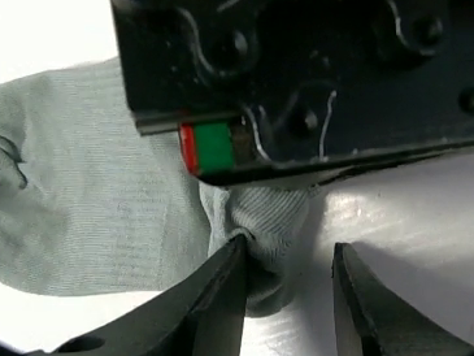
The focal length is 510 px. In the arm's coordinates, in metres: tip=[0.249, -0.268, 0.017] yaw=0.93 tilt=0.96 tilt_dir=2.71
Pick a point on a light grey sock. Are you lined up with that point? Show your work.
Light grey sock: pixel (62, 204)
Spot straight below the gripper: (293, 249)
Offset right in the picture ≈ -0.088 m
Offset up in the picture ≈ 0.013 m
Picture right, in the arm's axes = (cos(yaw), sin(yaw)) = (cos(0.93), sin(0.93)) = (0.598, 0.802)
Picture up, in the arm's axes = (-sin(yaw), cos(yaw)) = (-0.802, 0.598)
Move = offset right × picture right + offset up × picture up = -0.088 × (0.598, 0.802) + 0.013 × (-0.802, 0.598) = (-0.063, -0.063) m
Target = tip + move = (0.249, -0.268) + (-0.063, -0.063) = (0.186, -0.331) m
Length of the move = √((-0.063)² + (-0.063)²) = 0.089 m
Lined up (within 0.02 m)? 0.089 ≥ 0.02, so no
